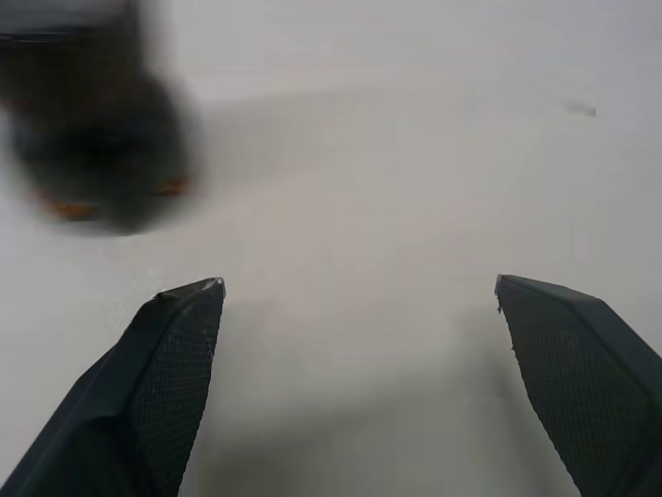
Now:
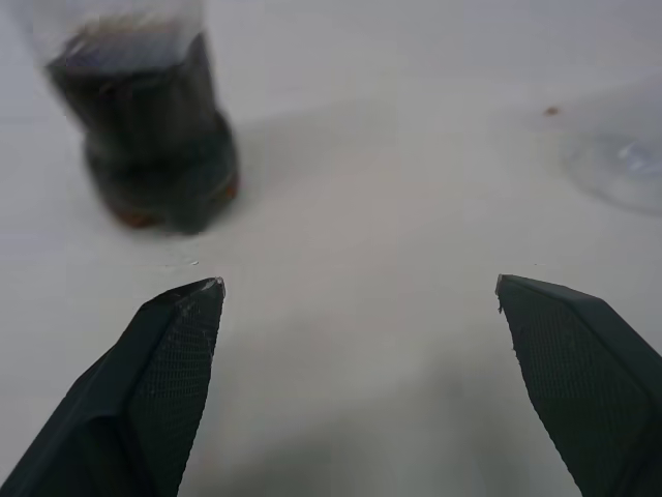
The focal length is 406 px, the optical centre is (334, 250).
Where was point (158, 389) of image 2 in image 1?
on the gripper
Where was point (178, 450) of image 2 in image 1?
on the gripper
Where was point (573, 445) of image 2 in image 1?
on the gripper
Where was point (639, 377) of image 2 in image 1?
on the gripper
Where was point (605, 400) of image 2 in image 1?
on the gripper
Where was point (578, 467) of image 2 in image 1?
on the gripper
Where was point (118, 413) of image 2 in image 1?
on the gripper
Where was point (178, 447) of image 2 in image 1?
on the gripper
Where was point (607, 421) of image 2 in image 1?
on the gripper
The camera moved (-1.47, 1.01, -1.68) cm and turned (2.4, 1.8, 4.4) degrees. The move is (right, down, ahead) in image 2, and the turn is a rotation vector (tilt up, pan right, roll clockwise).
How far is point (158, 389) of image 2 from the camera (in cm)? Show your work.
In image 1: it moves with the camera, so can't triangulate
Depth: about 6.5 cm
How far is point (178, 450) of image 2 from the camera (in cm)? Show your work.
In image 1: it moves with the camera, so can't triangulate
Depth: about 7.0 cm
